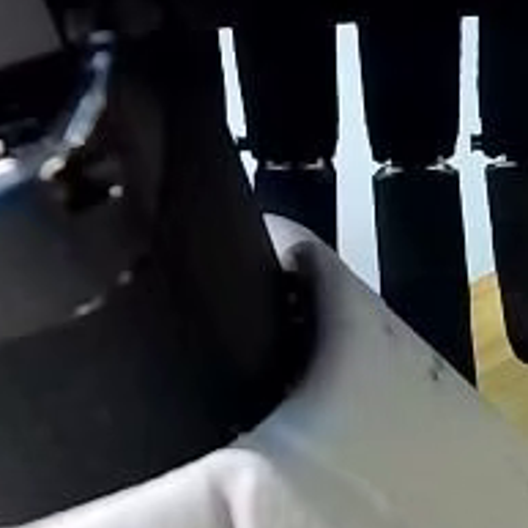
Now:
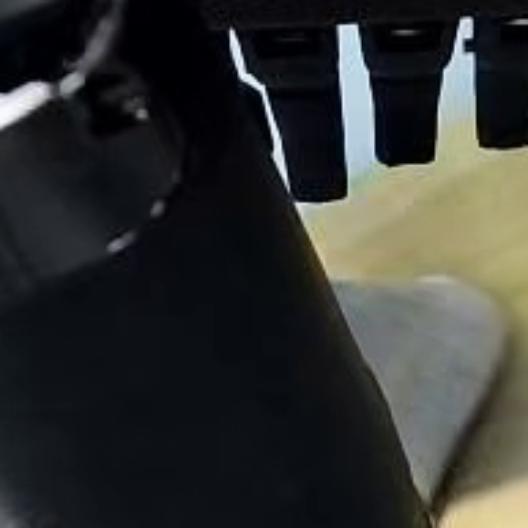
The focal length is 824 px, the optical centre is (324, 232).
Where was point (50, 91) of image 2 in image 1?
moved
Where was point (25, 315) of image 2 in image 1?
on the gripper
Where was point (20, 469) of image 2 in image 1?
on the gripper
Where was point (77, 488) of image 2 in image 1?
on the gripper
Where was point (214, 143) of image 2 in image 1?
on the gripper
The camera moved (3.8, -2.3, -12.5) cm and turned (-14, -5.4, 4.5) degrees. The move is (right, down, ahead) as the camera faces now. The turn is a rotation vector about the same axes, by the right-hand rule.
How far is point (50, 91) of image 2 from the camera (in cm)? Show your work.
Same point in image 1: it moved, so can't triangulate
Estimated depth: about 5.4 cm
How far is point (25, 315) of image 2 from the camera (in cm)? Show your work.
Same point in image 1: it moves with the camera, so can't triangulate
Estimated depth: about 6.1 cm
